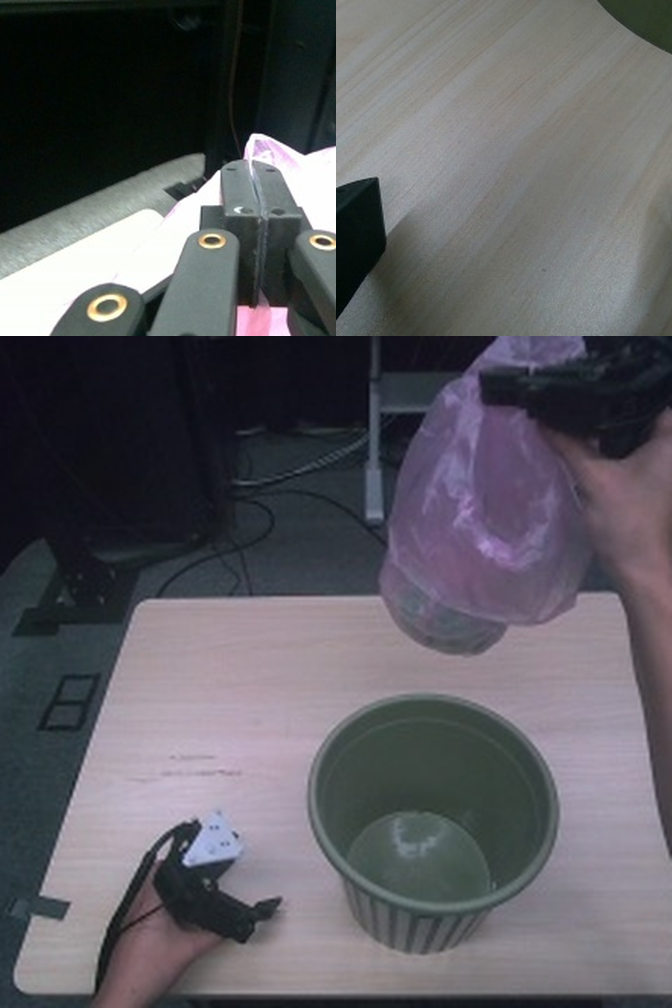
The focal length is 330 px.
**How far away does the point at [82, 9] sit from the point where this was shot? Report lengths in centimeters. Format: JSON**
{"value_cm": 102}

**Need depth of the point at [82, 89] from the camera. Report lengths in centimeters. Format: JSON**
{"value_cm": 124}

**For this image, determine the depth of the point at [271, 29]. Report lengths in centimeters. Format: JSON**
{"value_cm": 130}

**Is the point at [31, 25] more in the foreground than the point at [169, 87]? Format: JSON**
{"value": true}

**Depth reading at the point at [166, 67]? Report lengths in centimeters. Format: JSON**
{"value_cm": 140}

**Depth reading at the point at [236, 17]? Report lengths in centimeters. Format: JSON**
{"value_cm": 132}

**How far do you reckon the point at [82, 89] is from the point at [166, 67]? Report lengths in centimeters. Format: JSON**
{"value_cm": 37}

